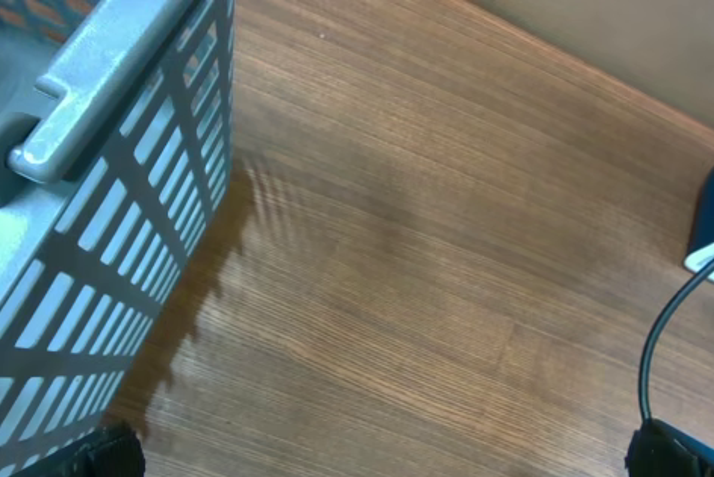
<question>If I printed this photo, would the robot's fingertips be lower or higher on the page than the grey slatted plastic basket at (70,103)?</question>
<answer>lower</answer>
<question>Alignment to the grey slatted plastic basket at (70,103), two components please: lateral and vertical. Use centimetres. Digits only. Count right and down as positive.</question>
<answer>(-7.6, -5.7)</answer>
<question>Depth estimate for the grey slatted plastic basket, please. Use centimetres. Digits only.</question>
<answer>11.8</answer>
